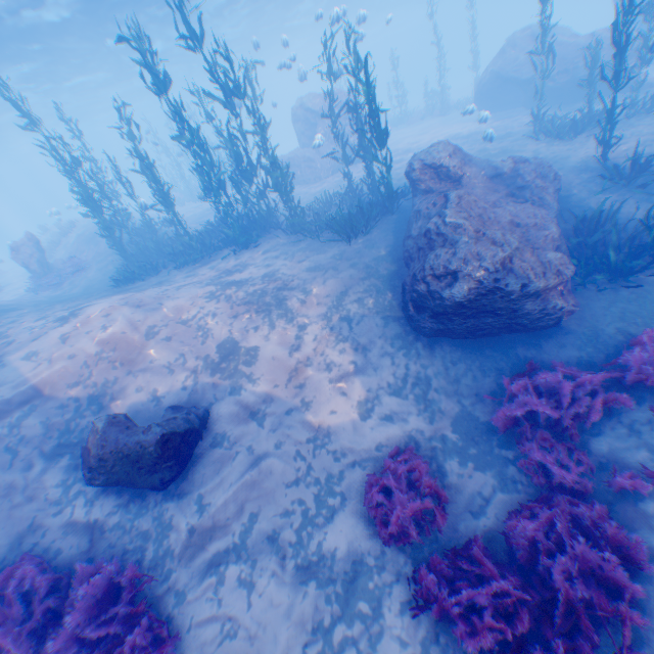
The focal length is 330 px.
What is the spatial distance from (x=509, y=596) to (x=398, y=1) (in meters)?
66.9

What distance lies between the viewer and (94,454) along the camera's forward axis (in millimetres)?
5238

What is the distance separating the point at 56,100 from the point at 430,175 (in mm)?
46141

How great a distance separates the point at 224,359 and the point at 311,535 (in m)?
4.27

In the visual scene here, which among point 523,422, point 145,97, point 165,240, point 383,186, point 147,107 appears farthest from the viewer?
point 147,107

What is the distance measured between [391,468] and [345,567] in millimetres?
1666

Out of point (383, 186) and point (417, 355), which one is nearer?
point (417, 355)

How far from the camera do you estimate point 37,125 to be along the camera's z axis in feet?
44.2

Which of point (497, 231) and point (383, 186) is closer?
point (497, 231)

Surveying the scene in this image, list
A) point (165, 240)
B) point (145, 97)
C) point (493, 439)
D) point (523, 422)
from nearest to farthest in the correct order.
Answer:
point (523, 422), point (493, 439), point (165, 240), point (145, 97)

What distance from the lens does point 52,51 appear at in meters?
24.0

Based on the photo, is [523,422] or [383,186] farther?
[383,186]

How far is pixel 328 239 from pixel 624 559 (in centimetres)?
1009

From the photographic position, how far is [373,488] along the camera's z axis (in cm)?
566

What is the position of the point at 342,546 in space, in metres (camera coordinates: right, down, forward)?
(0.25, 3.53, 5.26)

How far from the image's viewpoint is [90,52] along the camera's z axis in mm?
26547

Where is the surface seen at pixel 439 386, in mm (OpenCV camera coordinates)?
(2396, 1268, 6938)

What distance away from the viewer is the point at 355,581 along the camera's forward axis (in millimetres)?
4910

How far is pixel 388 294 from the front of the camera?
8.52 meters

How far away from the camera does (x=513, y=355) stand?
6.92m

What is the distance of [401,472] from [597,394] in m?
3.62

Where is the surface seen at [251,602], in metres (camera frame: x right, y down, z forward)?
(-1.12, 4.09, 4.86)

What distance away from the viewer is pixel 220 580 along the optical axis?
5.12 meters
